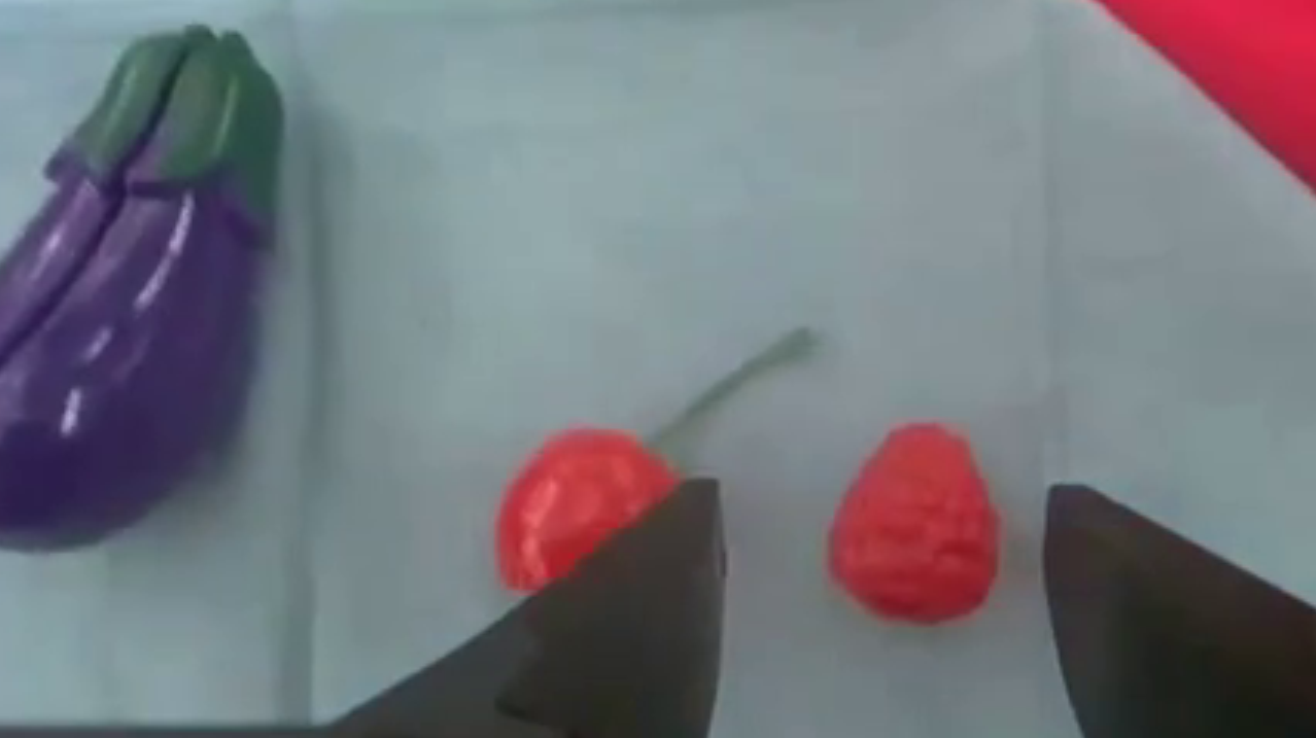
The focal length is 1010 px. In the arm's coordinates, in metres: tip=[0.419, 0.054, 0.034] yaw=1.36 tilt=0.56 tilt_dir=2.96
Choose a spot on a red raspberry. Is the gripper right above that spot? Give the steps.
Red raspberry: pixel (909, 551)
Spot straight below the gripper: (873, 563)
Offset right in the image ≈ 0.005 m
Offset up in the image ≈ 0.001 m
Image right, in the arm's axes = (cos(yaw), sin(yaw)) = (cos(1.36), sin(1.36)) = (0.209, 0.978)
Image up, in the arm's axes = (-sin(yaw), cos(yaw)) = (-0.978, 0.209)
Move = offset right × image right + offset up × image up = 0.005 × (0.209, 0.978) + 0.001 × (-0.978, 0.209) = (0.000, 0.005) m
Target = tip + move = (0.419, 0.054) + (0.000, 0.005) = (0.419, 0.059) m
Distance to move = √(0.000² + 0.005²) = 0.005 m
Lined up (within 0.02 m)? 0.005 < 0.02, so yes
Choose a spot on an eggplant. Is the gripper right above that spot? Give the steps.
Eggplant: pixel (66, 396)
Spot straight below the gripper: (873, 563)
Offset right in the image ≈ -0.098 m
Offset up in the image ≈ 0.018 m
Image right, in the arm's axes = (cos(yaw), sin(yaw)) = (cos(1.36), sin(1.36)) = (0.209, 0.978)
Image up, in the arm's axes = (-sin(yaw), cos(yaw)) = (-0.978, 0.209)
Move = offset right × image right + offset up × image up = -0.098 × (0.209, 0.978) + 0.018 × (-0.978, 0.209) = (-0.038, -0.092) m
Target = tip + move = (0.419, 0.054) + (-0.038, -0.092) = (0.381, -0.038) m
Distance to move = √((-0.038)² + (-0.092)²) = 0.100 m
Lined up (within 0.02 m)? 0.100 ≥ 0.02, so no
